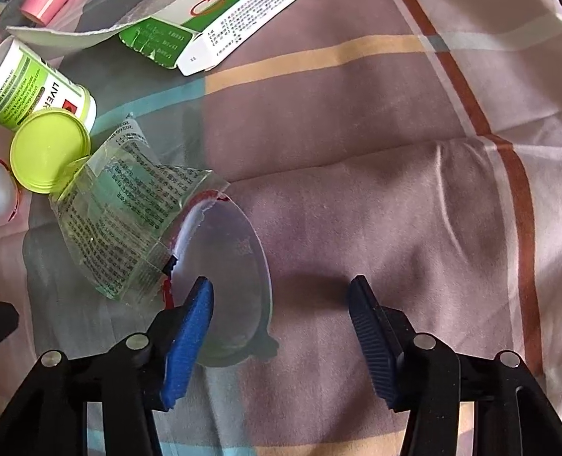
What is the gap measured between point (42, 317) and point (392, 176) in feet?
0.74

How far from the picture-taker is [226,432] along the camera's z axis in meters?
0.12

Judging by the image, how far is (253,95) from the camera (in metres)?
0.15

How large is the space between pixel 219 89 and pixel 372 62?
3.48 inches

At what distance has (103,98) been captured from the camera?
17.9 centimetres

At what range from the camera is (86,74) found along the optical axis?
190mm

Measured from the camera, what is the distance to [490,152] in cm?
10.5

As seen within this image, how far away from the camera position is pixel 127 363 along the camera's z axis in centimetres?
6.7

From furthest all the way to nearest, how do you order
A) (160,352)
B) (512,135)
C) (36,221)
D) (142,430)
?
(36,221) > (512,135) > (160,352) > (142,430)

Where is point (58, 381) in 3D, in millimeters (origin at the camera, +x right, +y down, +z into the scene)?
(-57, 41, 56)

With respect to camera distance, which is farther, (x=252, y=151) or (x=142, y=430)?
(x=252, y=151)

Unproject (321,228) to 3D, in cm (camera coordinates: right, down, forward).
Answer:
(1.7, 0.0, 12.9)

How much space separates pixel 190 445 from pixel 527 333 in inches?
6.88

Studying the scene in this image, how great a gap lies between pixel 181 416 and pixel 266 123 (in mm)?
158

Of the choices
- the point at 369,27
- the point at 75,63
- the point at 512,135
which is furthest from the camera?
the point at 75,63

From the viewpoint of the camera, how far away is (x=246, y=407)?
12.4 cm

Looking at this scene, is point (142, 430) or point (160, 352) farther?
point (160, 352)

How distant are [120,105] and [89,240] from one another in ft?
0.33

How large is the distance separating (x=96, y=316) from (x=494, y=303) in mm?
205

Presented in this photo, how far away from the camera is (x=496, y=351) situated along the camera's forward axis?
0.10 meters

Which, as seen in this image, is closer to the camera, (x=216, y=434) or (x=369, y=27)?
(x=216, y=434)

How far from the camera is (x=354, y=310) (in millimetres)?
116

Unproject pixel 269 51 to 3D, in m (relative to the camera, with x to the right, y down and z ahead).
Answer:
(-0.007, -0.104, 0.159)
